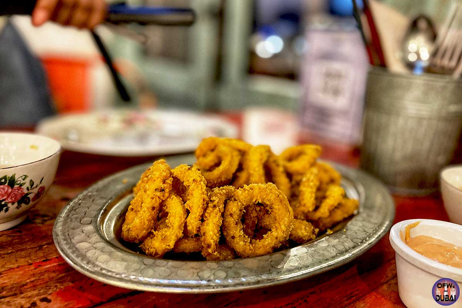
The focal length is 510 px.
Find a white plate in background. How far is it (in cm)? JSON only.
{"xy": [134, 131], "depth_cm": 73.6}
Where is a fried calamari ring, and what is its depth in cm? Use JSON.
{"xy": [147, 201], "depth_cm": 38.7}
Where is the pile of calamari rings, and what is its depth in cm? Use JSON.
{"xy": [236, 201], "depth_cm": 38.3}
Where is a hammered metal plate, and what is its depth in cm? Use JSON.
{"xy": [168, 275], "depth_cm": 34.3}
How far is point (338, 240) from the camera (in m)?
0.39
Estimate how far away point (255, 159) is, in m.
0.44
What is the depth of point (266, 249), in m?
0.38
